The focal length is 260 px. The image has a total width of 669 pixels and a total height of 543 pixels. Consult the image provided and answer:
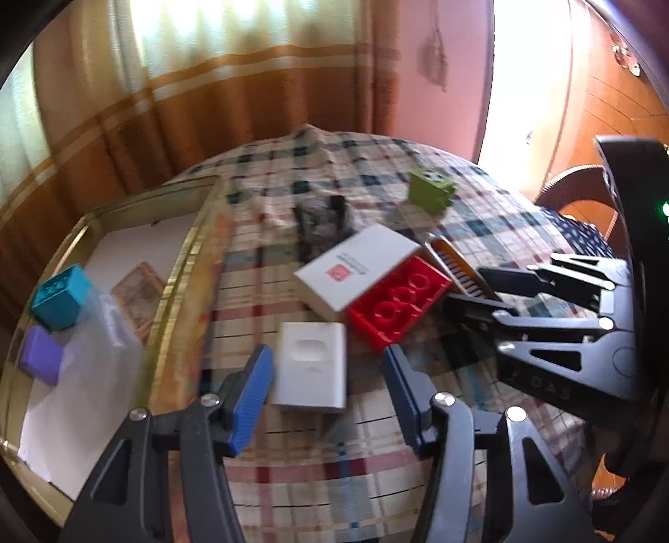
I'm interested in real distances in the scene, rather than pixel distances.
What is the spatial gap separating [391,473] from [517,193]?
33.5 cm

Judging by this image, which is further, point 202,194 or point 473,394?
point 202,194

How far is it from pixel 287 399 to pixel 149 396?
6.5cm

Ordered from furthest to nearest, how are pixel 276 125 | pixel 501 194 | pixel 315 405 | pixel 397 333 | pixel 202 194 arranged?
1. pixel 276 125
2. pixel 501 194
3. pixel 202 194
4. pixel 397 333
5. pixel 315 405

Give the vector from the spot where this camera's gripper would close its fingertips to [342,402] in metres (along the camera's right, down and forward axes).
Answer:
(0.007, 0.020, -0.018)

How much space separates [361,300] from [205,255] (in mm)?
109

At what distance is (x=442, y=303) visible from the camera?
0.519 feet

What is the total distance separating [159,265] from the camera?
0.619ft

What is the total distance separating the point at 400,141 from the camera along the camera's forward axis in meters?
0.34

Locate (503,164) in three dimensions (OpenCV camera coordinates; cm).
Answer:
(90.0, -61.7, 96.5)

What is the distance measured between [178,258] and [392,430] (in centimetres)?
14.9

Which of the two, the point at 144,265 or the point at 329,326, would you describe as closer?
the point at 329,326

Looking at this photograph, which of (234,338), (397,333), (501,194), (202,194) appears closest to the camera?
(397,333)

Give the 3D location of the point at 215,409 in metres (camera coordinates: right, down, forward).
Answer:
(-0.036, 0.040, 0.070)

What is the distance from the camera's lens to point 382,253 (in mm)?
163

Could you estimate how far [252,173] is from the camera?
0.31 metres

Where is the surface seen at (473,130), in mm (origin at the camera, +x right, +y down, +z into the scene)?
(593, -630, 770)

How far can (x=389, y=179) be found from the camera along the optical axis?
0.28 meters

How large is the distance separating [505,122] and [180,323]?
134.6 cm

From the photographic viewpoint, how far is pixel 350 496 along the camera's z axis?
0.306 ft

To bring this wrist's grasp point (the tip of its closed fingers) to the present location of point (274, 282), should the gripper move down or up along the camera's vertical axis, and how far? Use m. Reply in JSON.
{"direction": "up", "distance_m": 0.037}

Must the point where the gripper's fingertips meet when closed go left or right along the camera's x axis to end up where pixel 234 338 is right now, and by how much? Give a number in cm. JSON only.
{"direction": "left", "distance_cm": 6.1}

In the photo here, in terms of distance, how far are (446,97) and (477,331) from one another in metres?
0.92

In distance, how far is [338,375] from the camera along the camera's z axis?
4.69 inches

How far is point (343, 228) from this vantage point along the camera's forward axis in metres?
0.17

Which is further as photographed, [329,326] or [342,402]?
[329,326]

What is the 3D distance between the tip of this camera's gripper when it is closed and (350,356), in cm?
2.2
